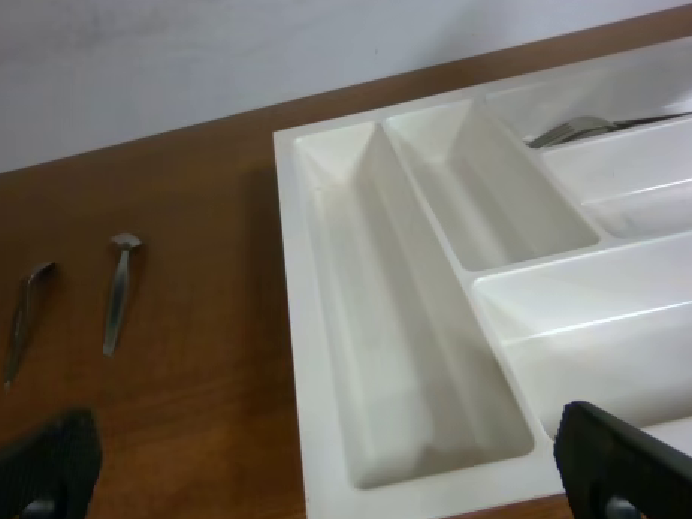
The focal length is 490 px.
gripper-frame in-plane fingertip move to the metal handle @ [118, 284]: 7 inches to the left; 4 inches down.
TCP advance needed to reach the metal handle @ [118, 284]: 10 inches.
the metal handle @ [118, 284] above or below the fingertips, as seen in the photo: Above.
